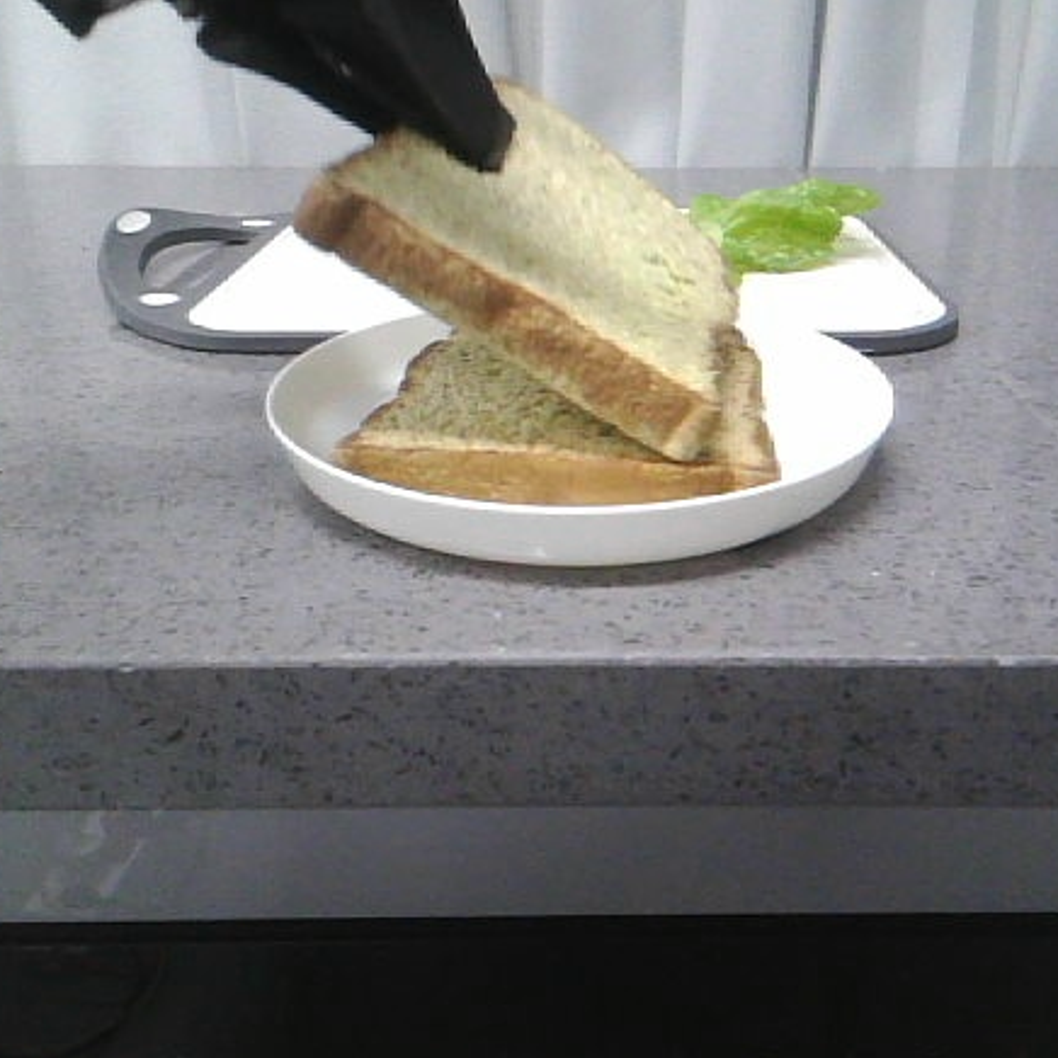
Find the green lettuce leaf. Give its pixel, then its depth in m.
(780, 224), 0.546 m
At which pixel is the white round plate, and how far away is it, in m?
(828, 408), 0.379 m
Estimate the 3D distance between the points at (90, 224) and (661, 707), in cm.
75.8
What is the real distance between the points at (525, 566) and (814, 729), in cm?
7.7
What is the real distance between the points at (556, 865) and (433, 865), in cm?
3.2
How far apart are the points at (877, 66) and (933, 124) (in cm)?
6.1
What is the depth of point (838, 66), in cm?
81.7
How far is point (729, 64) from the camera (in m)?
0.815
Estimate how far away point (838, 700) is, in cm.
26.2
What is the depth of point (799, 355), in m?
0.401
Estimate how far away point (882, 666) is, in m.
0.260
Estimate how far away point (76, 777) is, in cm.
26.9
